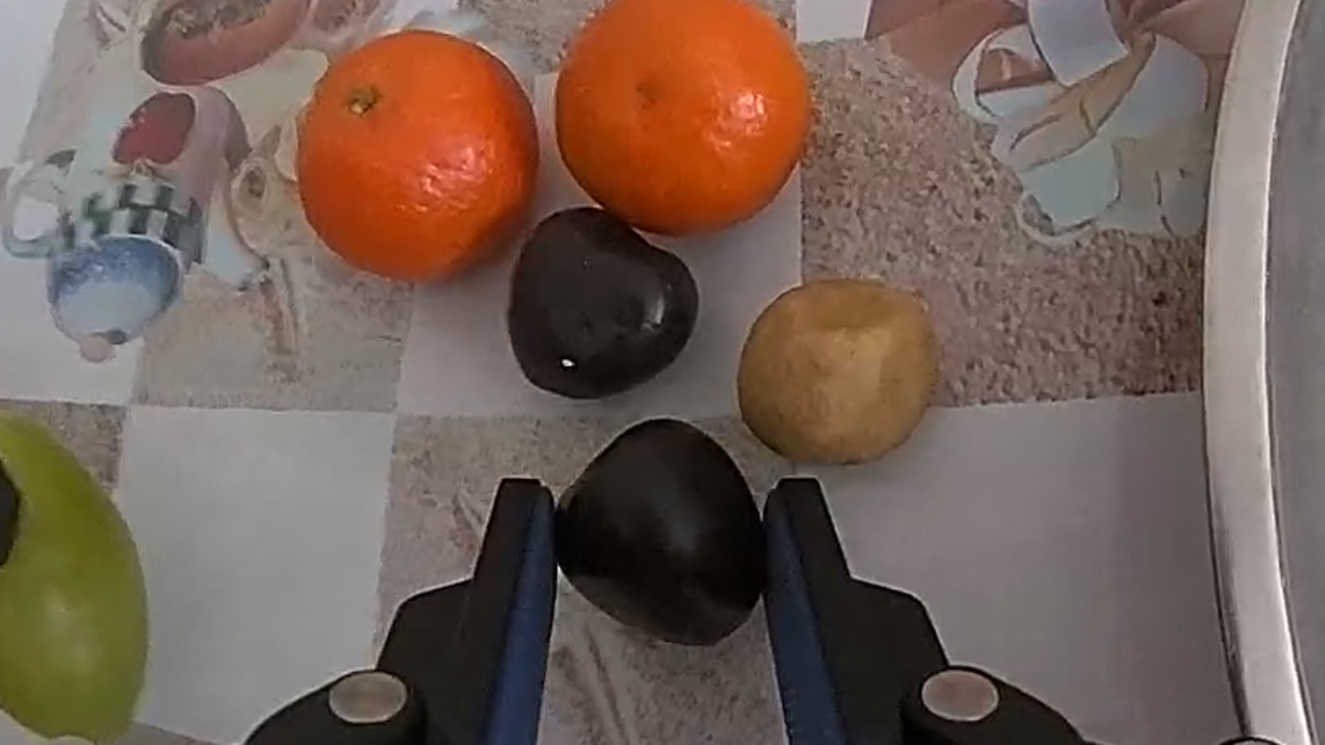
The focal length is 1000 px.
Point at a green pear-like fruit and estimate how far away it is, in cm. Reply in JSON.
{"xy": [57, 602], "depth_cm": 11.5}
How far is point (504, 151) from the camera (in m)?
0.147
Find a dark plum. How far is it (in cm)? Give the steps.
Pixel: (600, 303)
Edge pixels: (515, 263), (673, 363)
Size in pixels = sqrt((673 - 515)^2 + (363 - 263)^2) = 187 px
True size: about 2.6 cm
Distance from the camera = focal length * true size / size in pixels = 1000 * 2.6 / 187 = 13.9 cm
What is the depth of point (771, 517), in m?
0.118
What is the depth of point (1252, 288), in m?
0.096
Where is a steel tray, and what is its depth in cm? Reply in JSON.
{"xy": [1307, 46], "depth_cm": 10.6}
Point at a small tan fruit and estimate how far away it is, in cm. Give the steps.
Pixel: (837, 368)
Edge pixels: (738, 367), (938, 376)
Size in pixels = sqrt((938 - 738)^2 + (376 - 367)^2) = 200 px
True size: about 2.6 cm
Distance from the camera = focal length * true size / size in pixels = 1000 * 2.6 / 200 = 13.0 cm
